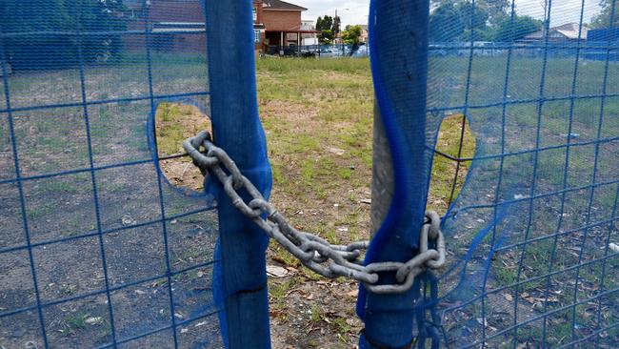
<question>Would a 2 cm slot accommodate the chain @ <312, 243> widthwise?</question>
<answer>no</answer>
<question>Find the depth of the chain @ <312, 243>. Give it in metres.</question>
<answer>roughly 0.967 m</answer>
